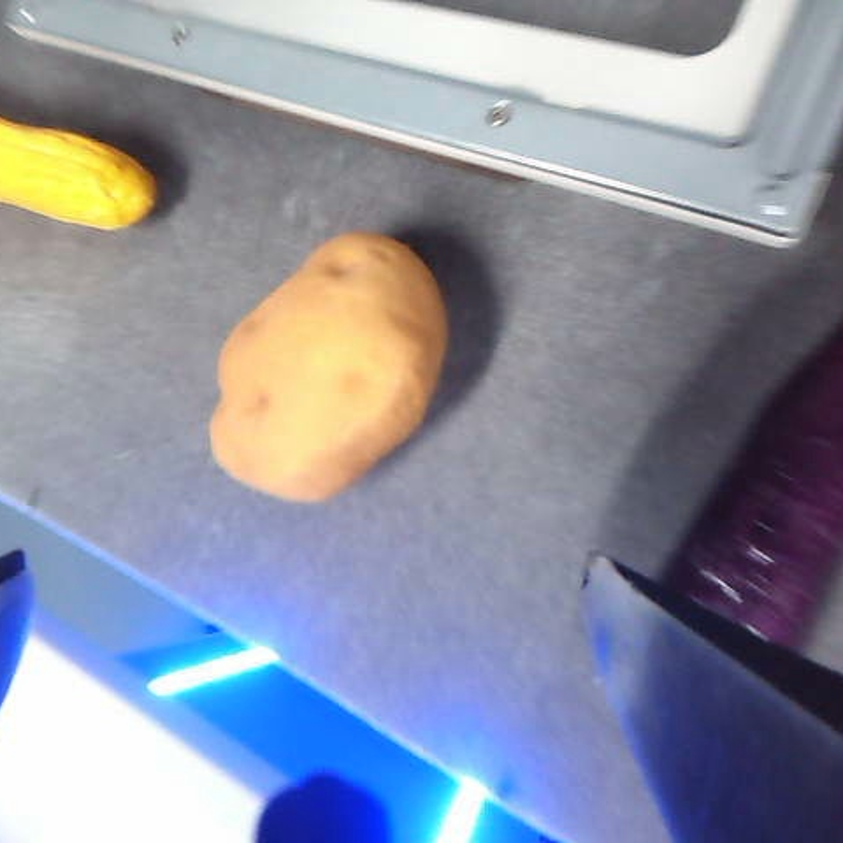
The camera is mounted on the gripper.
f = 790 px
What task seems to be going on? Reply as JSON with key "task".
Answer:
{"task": "possibly picking up food items from a grey surface"}
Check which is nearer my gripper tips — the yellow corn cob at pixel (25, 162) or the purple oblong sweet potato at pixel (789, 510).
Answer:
The purple oblong sweet potato
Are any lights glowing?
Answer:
Yes, bright blue ones
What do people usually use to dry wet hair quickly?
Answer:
A hair dryer
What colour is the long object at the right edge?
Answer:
Dark purple
